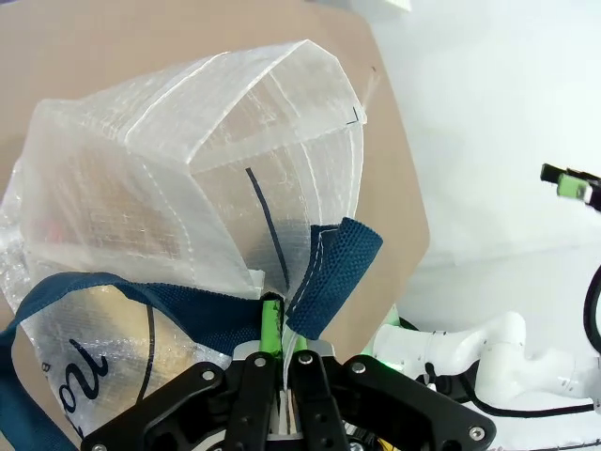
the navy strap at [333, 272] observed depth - 14 cm
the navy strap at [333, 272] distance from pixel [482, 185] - 118 cm
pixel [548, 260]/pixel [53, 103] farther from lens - pixel [548, 260]
